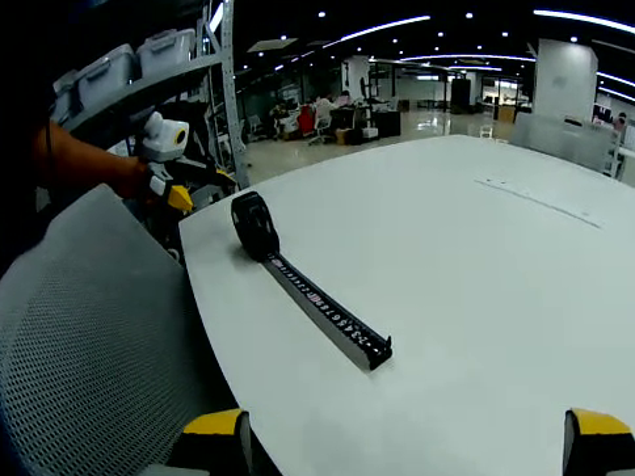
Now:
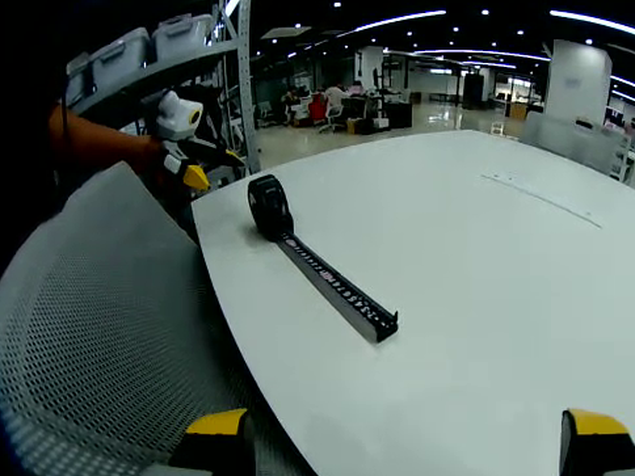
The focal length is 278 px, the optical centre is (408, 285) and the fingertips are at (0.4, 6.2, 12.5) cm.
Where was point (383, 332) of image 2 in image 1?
[376, 359]
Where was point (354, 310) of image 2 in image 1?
[344, 335]
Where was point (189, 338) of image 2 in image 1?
[175, 369]
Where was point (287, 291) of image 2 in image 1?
[274, 316]
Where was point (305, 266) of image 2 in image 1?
[291, 288]
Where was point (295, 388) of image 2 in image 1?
[286, 422]
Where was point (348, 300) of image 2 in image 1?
[337, 325]
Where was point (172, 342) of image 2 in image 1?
[158, 374]
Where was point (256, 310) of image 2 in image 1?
[242, 337]
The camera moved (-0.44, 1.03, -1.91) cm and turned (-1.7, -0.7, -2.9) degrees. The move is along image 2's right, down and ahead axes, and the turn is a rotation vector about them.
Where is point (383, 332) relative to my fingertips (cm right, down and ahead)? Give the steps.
Match in image 1: (376, 359)
Lens distortion: small
Corrected for the turn = (376, 359) rotated by (1.7, 0.7, 2.9) degrees = (376, 349)
Parallax in y = 349 - 332 = 17 px
Pixels from centre = 349 - 285 = 64 px
Depth = (focal length * move down - pixels from centre * move ahead) / parallax = (278 * 1.03 - 64 * (-1.91)) / 17 = (286.34 - (-122.24)) / 17 = 408.58 / 17 = 24.0 cm
Right of the camera = (x - centre x) * depth / focal length = (383 - 408) * 24.0 / 278 = -2.2 cm
Down from the camera = (y - centre y) * depth / focal length = (332 - 285) * 24.0 / 278 = 4.1 cm
Offset = (right, down, depth) - fingertips = (-2.2, 4.1, 24.0) - (0.4, 6.2, 12.5) = (-2.6, -2.1, 11.5) cm
Between the fingers? no
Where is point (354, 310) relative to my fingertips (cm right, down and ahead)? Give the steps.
Match in image 1: (344, 335)
Lens distortion: too large to triangulate
Depth by eye: about 25.2 cm
Right of the camera = (x - centre x) * depth / focal length = (354 - 408) * 25.2 / 278 = -4.9 cm
Down from the camera = (y - centre y) * depth / focal length = (310 - 285) * 25.2 / 278 = 2.3 cm
Offset = (right, down, depth) - fingertips = (-4.9, 2.3, 25.2) - (0.4, 6.2, 12.5) = (-5.3, -3.9, 12.7) cm
Between the fingers? no
